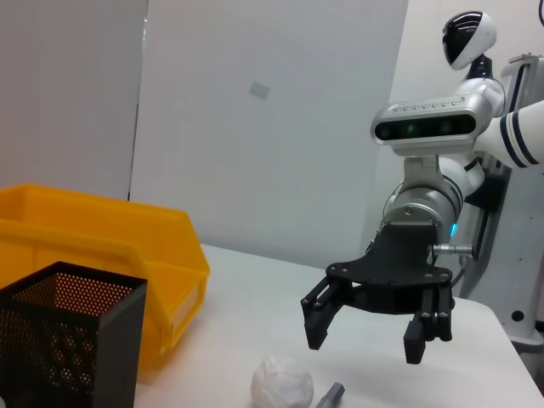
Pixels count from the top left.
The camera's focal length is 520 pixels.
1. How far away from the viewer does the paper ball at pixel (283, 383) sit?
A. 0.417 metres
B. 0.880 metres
A. 0.417 metres
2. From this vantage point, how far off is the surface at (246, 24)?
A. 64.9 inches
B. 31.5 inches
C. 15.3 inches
B. 31.5 inches
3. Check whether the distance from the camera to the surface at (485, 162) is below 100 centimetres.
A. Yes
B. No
B. No
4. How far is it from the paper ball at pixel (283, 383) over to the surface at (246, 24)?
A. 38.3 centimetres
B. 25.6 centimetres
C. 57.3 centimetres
C. 57.3 centimetres
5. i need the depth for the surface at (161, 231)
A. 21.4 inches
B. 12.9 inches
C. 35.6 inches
A. 21.4 inches
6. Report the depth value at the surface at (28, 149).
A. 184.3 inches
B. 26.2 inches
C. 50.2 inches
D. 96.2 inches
B. 26.2 inches
